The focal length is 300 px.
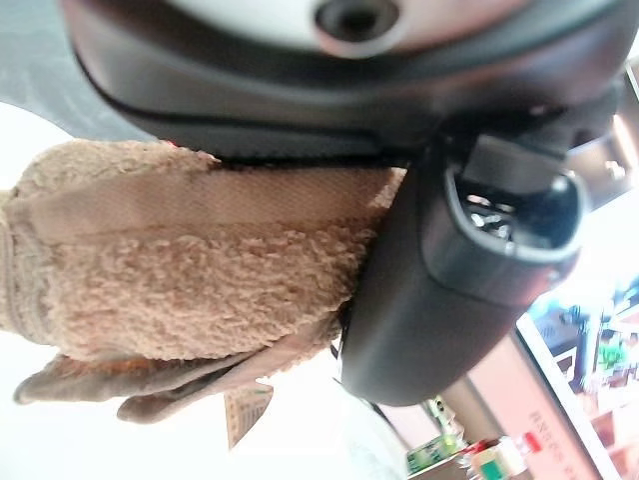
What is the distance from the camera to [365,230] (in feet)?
0.245

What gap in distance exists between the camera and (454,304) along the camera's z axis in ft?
0.201

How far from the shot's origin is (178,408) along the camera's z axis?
0.312 ft

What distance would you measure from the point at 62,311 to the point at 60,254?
0.014 m

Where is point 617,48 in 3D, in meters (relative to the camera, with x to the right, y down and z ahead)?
(0.040, -0.029, 0.041)

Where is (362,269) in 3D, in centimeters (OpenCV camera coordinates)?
(0.8, 0.4, 7.7)

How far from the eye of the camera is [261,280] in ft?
0.241

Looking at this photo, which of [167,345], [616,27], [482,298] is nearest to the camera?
[616,27]

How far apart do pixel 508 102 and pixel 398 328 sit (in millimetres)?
49

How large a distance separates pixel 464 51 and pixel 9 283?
4.48 inches

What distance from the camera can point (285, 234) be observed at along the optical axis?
0.072 metres

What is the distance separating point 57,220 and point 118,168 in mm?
20

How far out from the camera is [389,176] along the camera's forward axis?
0.072 meters

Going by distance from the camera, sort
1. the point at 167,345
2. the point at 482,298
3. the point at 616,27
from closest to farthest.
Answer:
1. the point at 616,27
2. the point at 482,298
3. the point at 167,345

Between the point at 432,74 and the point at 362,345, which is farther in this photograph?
the point at 362,345

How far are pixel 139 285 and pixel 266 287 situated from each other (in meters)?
0.030

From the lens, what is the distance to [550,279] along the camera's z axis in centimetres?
5.6

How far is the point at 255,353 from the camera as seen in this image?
0.085 meters

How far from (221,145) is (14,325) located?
0.252ft

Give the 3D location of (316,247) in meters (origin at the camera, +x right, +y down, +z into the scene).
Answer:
(-0.004, -0.001, 0.073)

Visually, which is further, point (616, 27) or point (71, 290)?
point (71, 290)

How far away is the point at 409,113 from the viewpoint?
53mm

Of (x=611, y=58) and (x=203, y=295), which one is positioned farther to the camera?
(x=203, y=295)
